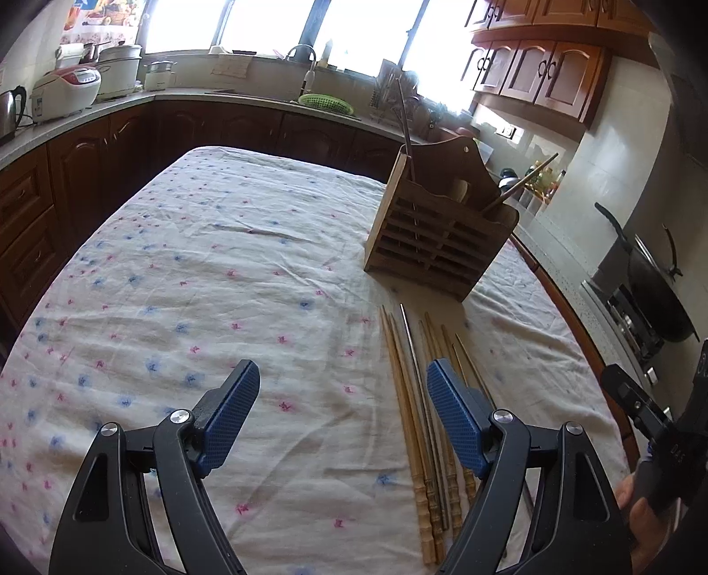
Camera-to-surface at (538, 273) range? Roughly is fine.
The surface at (538, 273) has a depth from the camera of 526 millimetres.

Say the depth of the surface at (461, 318). Roughly is fine.
The surface at (461, 318) has a depth from the camera of 306 millimetres.

Tell me how far it is between the surface at (538, 273) and the surface at (395, 331). Roughly is fine.
Between the surface at (538, 273) and the surface at (395, 331), the distance is 505 millimetres.

Report the depth value at the surface at (395, 331). Roughly is fine.
The surface at (395, 331) lies at roughly 256 millimetres from the camera.

Is the surface at (312, 121) in excess of 2500 millimetres from the lens? Write 1 for yes and 0 for no.
0

